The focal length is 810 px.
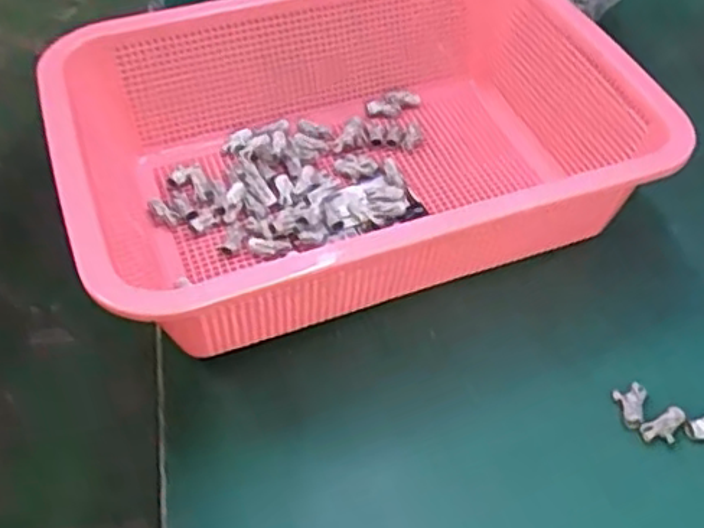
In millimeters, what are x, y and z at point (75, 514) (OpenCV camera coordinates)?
(-354, 321, 1089)

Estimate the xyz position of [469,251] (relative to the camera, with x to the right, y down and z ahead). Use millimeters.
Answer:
(57, -6, 393)

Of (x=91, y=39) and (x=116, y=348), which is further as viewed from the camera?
(x=116, y=348)

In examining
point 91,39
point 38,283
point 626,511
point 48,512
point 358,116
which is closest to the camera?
point 626,511

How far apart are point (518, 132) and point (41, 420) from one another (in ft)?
3.00

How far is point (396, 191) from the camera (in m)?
0.47

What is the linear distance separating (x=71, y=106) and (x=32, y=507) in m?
0.84

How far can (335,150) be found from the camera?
0.50 m

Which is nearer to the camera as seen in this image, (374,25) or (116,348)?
(374,25)

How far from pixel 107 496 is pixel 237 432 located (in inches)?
31.32

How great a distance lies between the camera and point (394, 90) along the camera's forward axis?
52.4 cm

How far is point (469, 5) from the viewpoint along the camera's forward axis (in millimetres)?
529

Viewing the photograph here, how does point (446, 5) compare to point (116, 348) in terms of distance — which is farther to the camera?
point (116, 348)

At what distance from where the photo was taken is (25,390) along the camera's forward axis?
1.22 m

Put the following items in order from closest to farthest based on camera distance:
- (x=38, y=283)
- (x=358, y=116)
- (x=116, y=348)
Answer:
(x=358, y=116), (x=116, y=348), (x=38, y=283)

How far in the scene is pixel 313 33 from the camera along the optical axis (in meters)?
0.51

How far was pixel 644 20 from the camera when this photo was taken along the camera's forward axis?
63.8 cm

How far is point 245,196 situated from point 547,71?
198 millimetres

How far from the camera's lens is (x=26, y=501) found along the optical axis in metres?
1.10

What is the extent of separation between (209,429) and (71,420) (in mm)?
869

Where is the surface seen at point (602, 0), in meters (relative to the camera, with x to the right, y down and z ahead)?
(0.166, -0.174, 0.523)

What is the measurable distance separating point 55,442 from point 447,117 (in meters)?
0.86

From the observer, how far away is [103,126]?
454 millimetres
